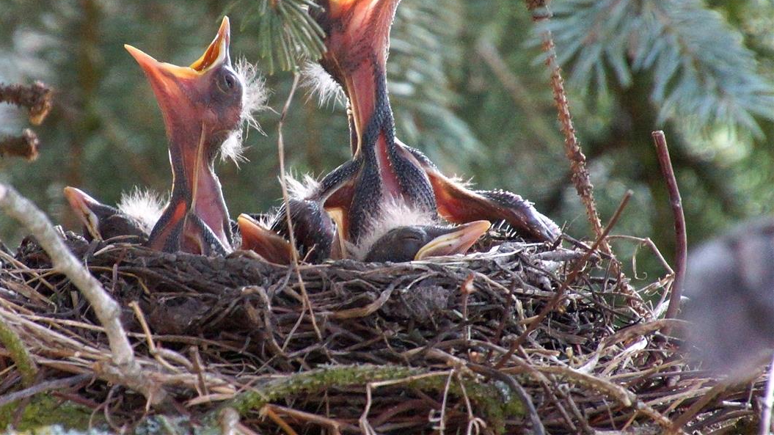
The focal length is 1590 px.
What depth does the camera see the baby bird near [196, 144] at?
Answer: About 51.7 centimeters from the camera.
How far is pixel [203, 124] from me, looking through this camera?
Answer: I'd estimate 51.5 centimeters.
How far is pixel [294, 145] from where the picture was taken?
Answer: Roughly 66.8 centimeters.
